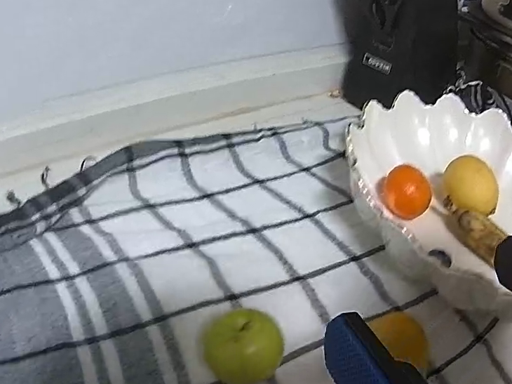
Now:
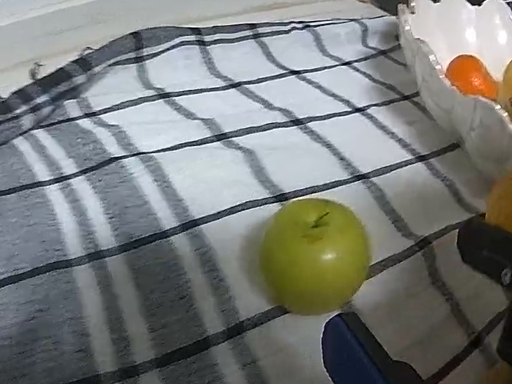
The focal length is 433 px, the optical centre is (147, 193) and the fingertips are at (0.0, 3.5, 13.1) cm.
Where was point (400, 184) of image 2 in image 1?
[330, 284]
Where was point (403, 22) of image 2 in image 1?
[349, 140]
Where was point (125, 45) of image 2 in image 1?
[119, 159]
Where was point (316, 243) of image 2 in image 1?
[241, 341]
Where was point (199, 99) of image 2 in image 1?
[177, 209]
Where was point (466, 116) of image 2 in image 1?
[385, 230]
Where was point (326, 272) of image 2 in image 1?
[249, 360]
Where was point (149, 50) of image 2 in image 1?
[139, 162]
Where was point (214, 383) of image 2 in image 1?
out of view
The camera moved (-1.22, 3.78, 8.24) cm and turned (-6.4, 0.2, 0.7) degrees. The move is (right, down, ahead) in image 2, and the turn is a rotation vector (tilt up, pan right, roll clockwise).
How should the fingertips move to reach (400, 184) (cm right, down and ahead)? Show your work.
In image 1: (330, 284)
Lens distortion: too large to triangulate
Estimated depth ~ 22.7 cm
Right of the camera ~ 15.1 cm
Down from the camera ~ -0.5 cm
From the fingertips = (right, down, depth) - fingertips = (15.1, -0.5, 22.7) - (0.0, 3.5, 13.1) = (15.1, -4.0, 9.6) cm
Is that point where the fingertips would close? no
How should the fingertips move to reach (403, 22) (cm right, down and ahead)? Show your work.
In image 1: (349, 140)
Lens distortion: too large to triangulate
Estimated depth ~ 24.7 cm
Right of the camera ~ 18.0 cm
Down from the camera ~ -12.0 cm
From the fingertips = (right, down, depth) - fingertips = (18.0, -12.0, 24.7) - (0.0, 3.5, 13.1) = (18.0, -15.5, 11.6) cm
Is that point where the fingertips would close? no
